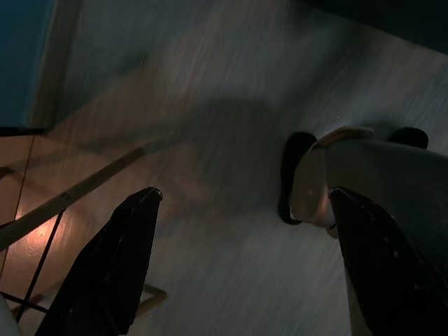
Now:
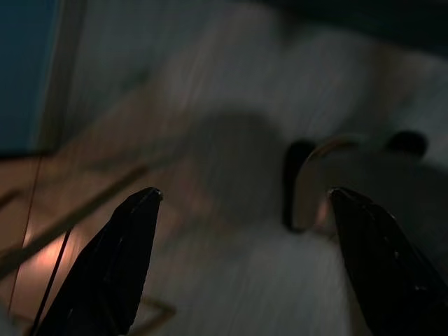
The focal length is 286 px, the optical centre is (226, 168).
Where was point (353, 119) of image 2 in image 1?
[355, 112]
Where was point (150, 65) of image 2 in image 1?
[152, 45]
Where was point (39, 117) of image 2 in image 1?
[34, 93]
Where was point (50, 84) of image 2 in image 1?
[46, 58]
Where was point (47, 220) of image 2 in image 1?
[40, 200]
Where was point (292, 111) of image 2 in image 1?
[294, 101]
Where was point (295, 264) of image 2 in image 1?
[288, 254]
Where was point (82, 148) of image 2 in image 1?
[77, 128]
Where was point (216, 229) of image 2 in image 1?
[211, 217]
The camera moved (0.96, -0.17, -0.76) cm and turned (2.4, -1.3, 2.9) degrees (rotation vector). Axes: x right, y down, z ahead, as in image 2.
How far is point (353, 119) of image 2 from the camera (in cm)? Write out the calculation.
In image 1: (355, 112)
Lens distortion: small
Corrected for the turn = (355, 112) rotated by (-2.4, 1.3, -2.9) degrees = (359, 117)
Shift in x = 359 − 353 = 6 px, too small to triangulate
Depth by eye ≈ 57.0 cm
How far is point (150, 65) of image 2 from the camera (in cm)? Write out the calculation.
In image 1: (152, 45)
Lens distortion: small
Corrected for the turn = (152, 45) rotated by (-2.4, 1.3, -2.9) degrees = (154, 63)
Shift in x = 154 − 150 = 4 px, too small to triangulate
Depth by eye ≈ 60.6 cm
